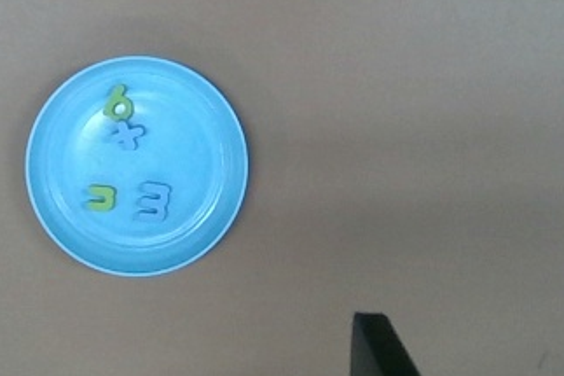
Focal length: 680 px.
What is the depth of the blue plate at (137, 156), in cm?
61.5
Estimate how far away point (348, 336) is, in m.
0.654
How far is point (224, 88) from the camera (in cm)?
63.5
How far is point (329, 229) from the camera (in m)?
0.648
